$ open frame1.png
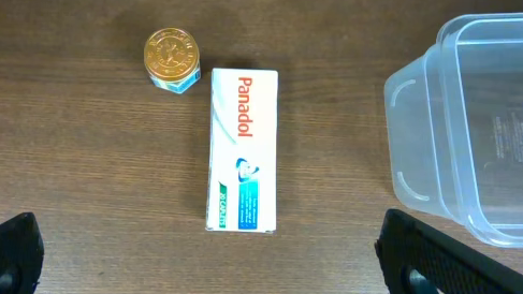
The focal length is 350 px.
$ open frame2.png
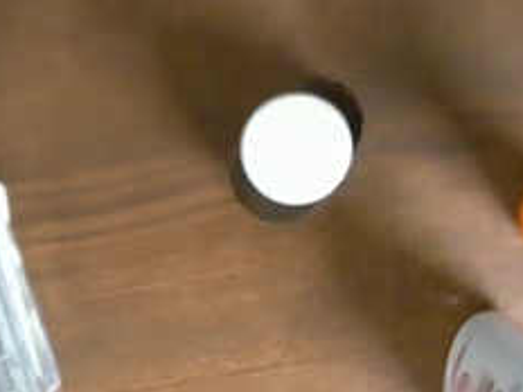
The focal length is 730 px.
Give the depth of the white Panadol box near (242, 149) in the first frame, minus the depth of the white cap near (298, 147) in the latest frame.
60 millimeters.

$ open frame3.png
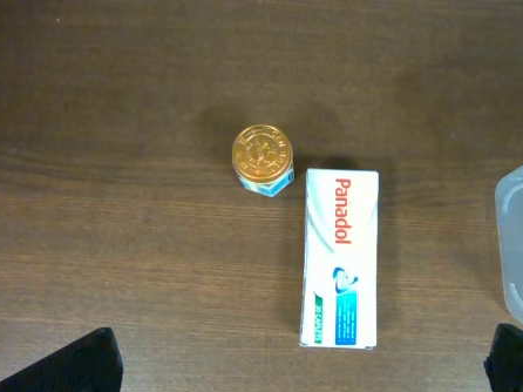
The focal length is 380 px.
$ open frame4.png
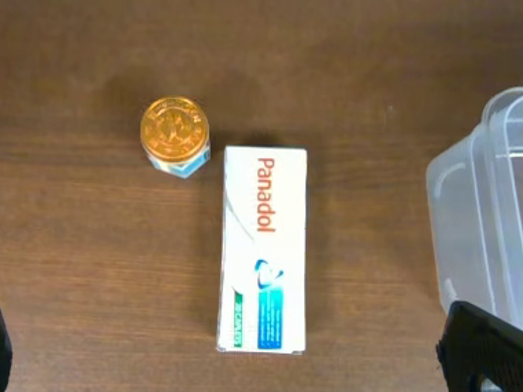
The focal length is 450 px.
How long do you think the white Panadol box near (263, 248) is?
119 millimeters.

